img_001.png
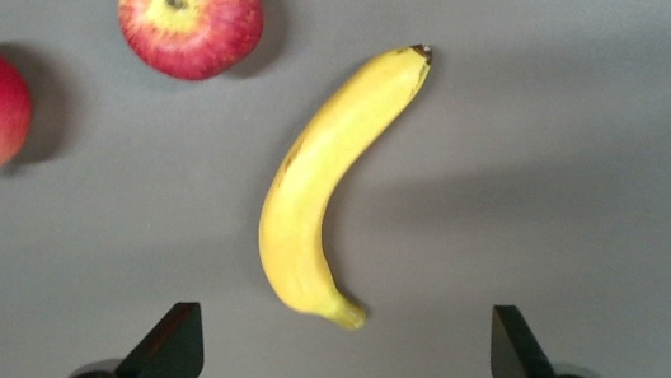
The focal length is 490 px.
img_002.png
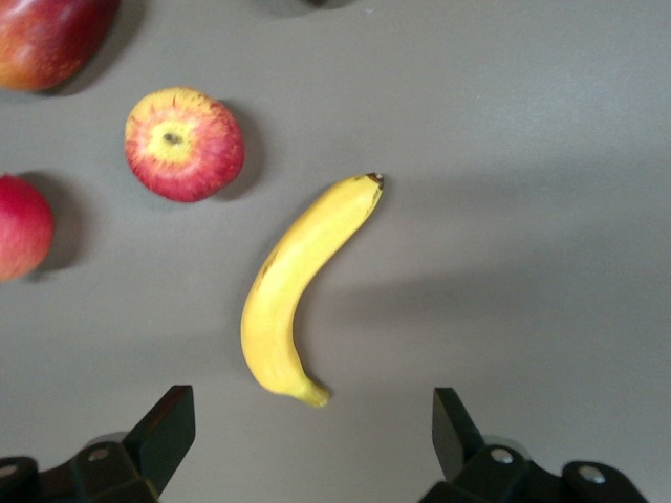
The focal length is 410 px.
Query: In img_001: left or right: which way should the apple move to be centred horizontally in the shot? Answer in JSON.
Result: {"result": "right"}
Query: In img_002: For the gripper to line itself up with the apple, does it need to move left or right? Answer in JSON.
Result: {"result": "left"}
